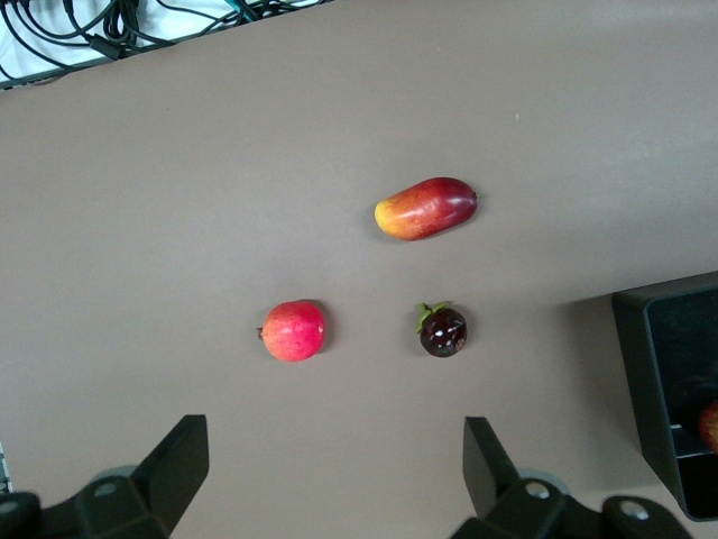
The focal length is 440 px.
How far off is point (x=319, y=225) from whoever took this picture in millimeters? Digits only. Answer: 582
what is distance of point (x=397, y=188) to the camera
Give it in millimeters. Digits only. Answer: 563
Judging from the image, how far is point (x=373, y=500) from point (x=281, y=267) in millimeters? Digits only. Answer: 350
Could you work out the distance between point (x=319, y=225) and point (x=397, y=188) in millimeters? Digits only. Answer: 115
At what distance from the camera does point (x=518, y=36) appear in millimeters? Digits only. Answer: 525
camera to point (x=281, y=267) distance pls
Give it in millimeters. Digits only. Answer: 595
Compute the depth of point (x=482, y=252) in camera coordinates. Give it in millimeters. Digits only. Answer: 555
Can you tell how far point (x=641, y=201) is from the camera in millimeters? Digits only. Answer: 523
